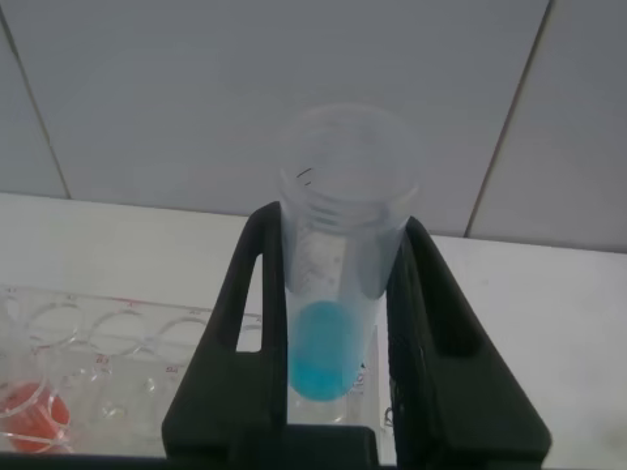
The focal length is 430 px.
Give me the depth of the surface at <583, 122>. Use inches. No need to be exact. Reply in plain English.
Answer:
It's about 13 inches away.
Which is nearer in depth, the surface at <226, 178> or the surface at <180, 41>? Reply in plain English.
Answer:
The surface at <180, 41> is the nearer one.
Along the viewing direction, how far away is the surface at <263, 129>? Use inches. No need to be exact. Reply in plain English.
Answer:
The camera is 14 inches from the surface at <263, 129>.
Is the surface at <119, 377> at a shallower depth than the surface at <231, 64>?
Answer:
Yes
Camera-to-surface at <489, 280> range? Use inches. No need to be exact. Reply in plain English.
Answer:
Maybe 15 inches.
